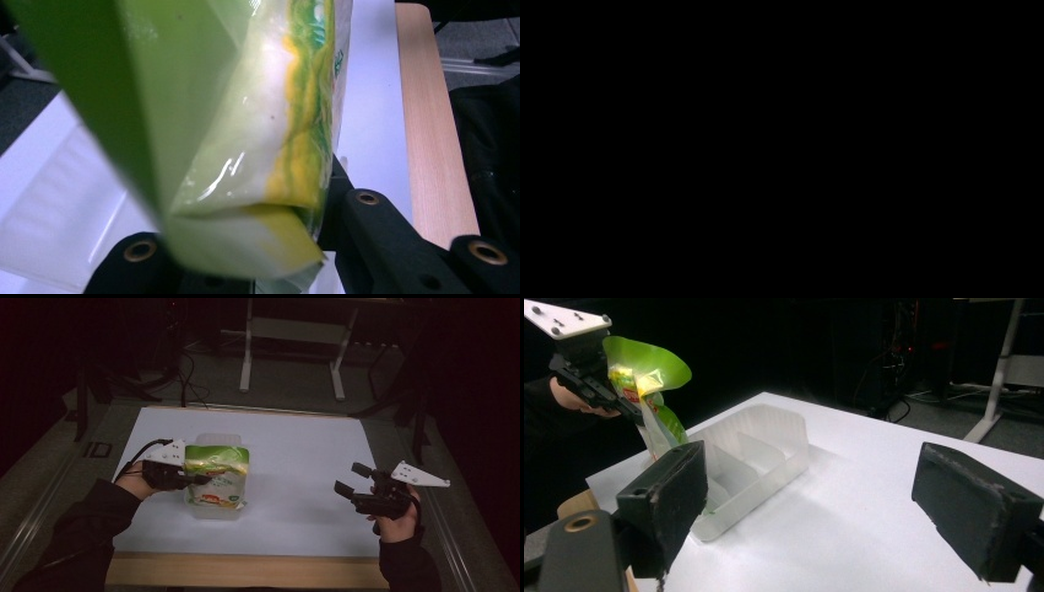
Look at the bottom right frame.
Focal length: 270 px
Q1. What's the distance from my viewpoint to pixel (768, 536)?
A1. 356 millimeters

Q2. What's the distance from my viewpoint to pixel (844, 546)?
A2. 324 millimeters

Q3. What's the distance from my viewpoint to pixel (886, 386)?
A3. 1865 millimeters

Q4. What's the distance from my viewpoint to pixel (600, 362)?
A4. 332 millimeters

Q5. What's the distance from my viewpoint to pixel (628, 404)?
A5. 315 millimeters

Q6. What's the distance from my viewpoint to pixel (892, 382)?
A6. 1934 millimeters

